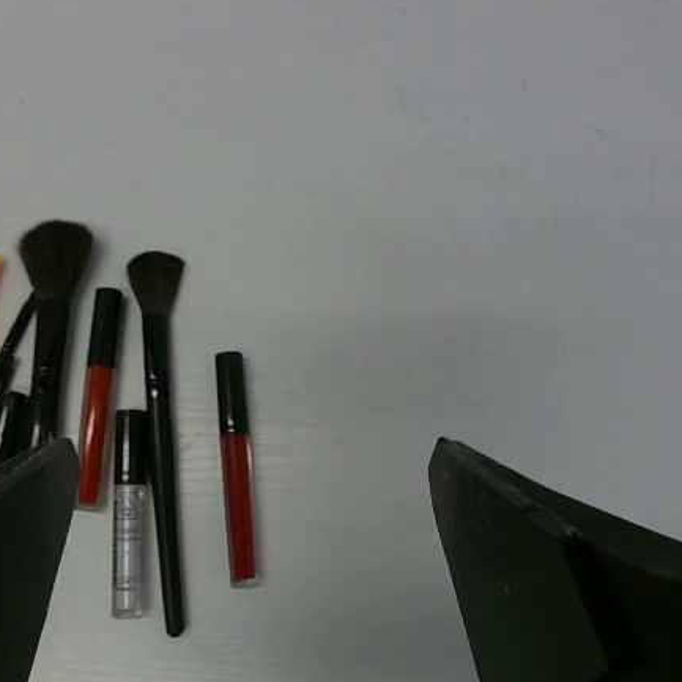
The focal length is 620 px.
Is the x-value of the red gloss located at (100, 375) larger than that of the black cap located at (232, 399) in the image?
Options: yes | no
no

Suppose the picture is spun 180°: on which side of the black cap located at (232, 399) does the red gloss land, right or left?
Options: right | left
right

